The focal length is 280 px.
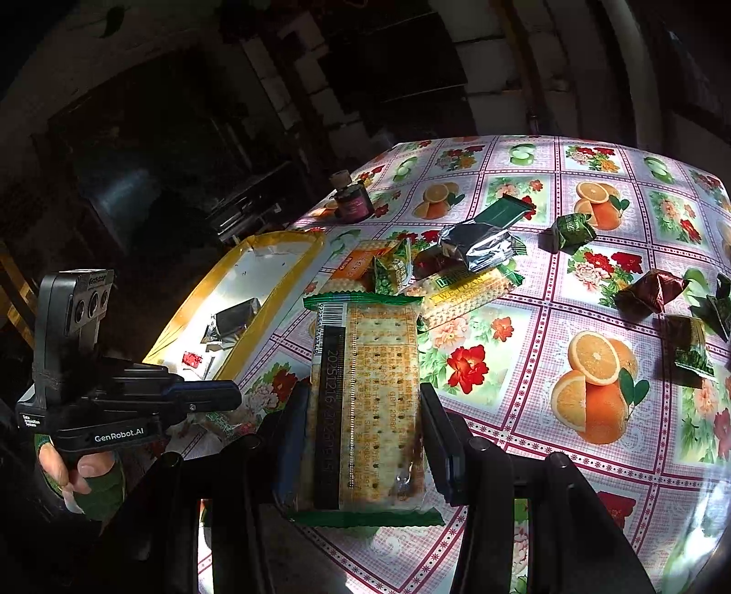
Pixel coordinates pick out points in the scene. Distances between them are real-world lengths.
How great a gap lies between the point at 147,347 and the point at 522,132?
397.6cm

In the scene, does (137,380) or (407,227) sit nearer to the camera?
(137,380)

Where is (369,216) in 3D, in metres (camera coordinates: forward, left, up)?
(0.474, -0.015, 0.175)

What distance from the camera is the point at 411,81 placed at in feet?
5.669

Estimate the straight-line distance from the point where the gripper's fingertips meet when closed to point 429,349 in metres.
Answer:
0.115

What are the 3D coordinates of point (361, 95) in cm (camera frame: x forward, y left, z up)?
(203.7, -0.7, 206.5)

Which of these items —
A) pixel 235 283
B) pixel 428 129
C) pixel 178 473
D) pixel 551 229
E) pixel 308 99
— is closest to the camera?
pixel 178 473

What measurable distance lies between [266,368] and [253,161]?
3702 millimetres

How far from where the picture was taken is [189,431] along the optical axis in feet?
0.850

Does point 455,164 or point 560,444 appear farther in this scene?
point 455,164

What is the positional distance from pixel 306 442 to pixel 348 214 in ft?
1.411

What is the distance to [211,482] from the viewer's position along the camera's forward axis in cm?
6.3

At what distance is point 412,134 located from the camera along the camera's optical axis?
217.7 cm

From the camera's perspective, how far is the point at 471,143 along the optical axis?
44.6cm

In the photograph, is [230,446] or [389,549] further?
[389,549]

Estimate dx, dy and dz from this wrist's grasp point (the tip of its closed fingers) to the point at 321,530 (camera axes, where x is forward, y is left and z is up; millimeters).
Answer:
(19, 27, -109)

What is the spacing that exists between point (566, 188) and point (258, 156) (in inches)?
147.51

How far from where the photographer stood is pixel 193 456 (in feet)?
0.756

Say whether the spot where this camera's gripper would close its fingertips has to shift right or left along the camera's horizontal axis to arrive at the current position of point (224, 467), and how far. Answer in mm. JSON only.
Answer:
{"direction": "left", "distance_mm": 40}

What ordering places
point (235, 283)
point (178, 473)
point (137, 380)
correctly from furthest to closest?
point (235, 283), point (137, 380), point (178, 473)

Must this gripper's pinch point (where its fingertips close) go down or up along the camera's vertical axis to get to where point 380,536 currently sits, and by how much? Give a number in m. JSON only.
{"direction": "down", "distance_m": 0.101}

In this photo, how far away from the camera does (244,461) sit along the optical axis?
0.068 m

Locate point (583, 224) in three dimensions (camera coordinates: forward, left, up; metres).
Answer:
(0.215, -0.235, 0.096)

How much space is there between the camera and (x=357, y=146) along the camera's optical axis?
8.421 ft

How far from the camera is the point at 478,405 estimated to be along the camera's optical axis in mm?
178

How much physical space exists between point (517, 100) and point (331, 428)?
247.0cm

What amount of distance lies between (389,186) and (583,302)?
440 millimetres
